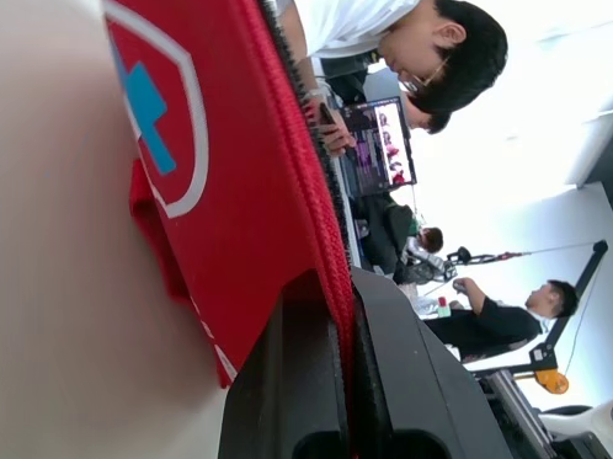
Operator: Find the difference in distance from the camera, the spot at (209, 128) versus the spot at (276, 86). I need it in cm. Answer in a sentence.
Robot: The depth of the spot at (209, 128) exceeds that of the spot at (276, 86) by 2.5 centimetres.
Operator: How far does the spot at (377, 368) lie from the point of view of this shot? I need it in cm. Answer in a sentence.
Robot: Seen from the camera, the spot at (377, 368) lies at a depth of 6.4 centimetres.
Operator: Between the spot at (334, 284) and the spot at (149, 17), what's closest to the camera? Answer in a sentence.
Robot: Checking the spot at (334, 284) against the spot at (149, 17), the one with less depth is the spot at (334, 284).
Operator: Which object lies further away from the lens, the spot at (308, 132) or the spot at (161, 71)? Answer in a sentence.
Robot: Of the pair the spot at (308, 132) and the spot at (161, 71), the one farther out is the spot at (161, 71).
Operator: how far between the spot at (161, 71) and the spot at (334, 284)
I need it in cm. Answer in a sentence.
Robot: A straight line from the spot at (161, 71) to the spot at (334, 284) would be 6.3 centimetres long.
